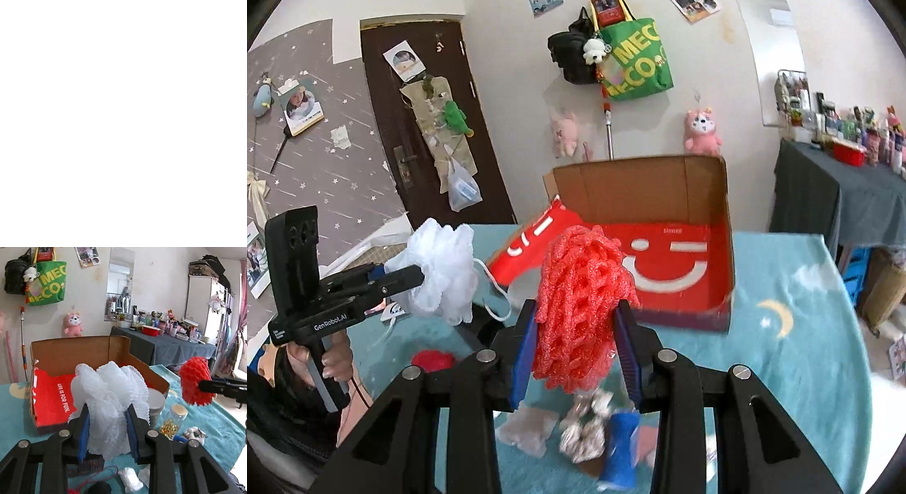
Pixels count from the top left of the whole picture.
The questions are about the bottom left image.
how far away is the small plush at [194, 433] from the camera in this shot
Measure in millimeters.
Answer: 294 millimeters.
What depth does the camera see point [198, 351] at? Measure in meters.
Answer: 1.299 meters.
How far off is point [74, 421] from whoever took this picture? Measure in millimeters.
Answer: 85 millimeters.
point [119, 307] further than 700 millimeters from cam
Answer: Yes.
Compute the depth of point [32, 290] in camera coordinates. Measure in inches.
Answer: 30.4 inches.
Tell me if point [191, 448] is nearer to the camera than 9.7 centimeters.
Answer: Yes.
